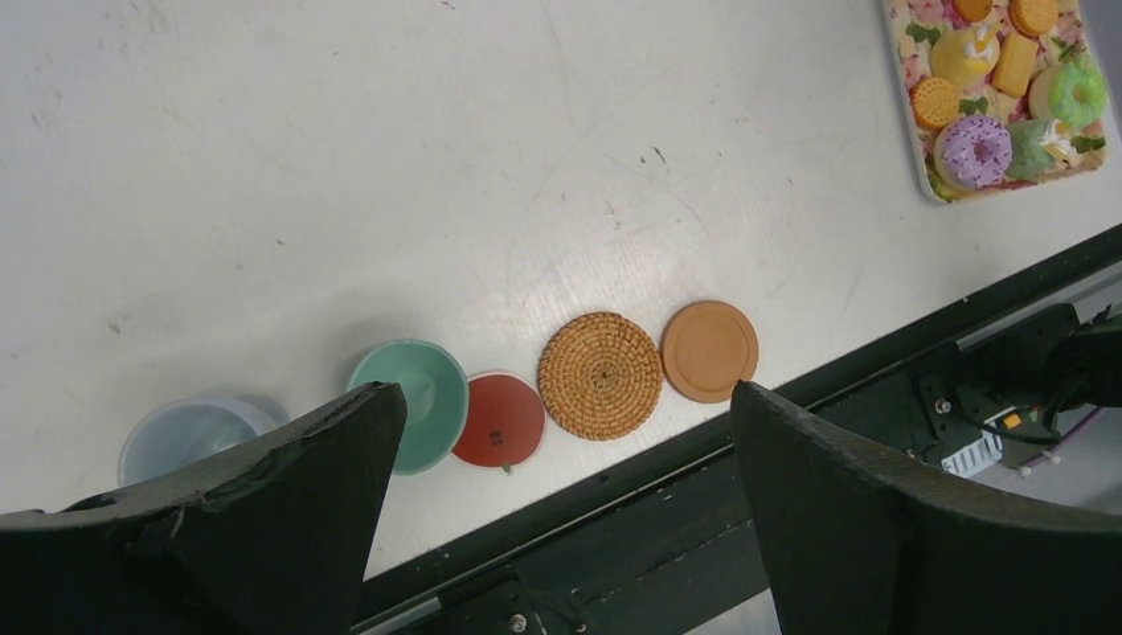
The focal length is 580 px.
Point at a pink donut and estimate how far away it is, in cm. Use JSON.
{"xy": [975, 142], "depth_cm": 52.9}
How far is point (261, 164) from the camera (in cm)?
44.6
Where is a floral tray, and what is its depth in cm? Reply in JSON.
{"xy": [917, 36], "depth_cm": 54.9}
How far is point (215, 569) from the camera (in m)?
0.073
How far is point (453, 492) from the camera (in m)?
0.472
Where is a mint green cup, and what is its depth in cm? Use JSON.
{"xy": [414, 364], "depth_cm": 44.5}
